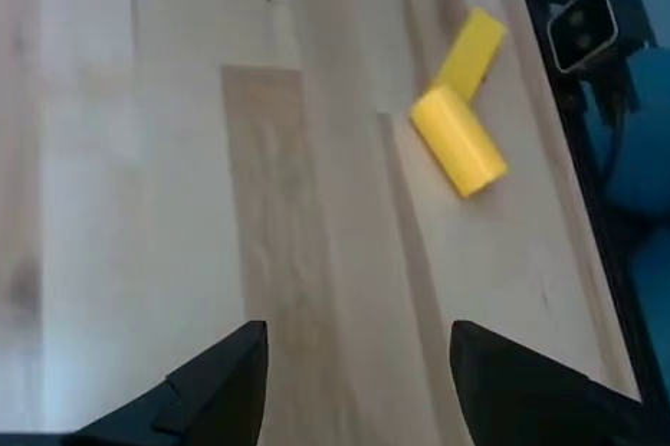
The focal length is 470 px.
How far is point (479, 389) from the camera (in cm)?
8.5
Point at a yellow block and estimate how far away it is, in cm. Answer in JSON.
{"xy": [453, 133], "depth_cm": 25.6}
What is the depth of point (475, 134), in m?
0.256
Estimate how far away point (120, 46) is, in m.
0.238
